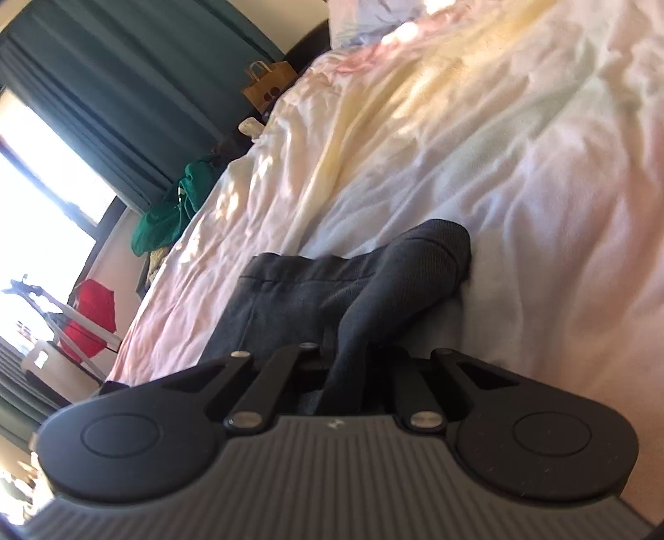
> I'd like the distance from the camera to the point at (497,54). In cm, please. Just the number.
22.5
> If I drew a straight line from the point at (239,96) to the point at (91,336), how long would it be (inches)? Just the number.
57.7
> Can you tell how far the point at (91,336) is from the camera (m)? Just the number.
0.973
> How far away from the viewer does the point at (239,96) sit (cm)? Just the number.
154.6
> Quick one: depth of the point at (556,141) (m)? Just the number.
0.128
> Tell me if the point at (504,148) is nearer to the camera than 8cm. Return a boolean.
False
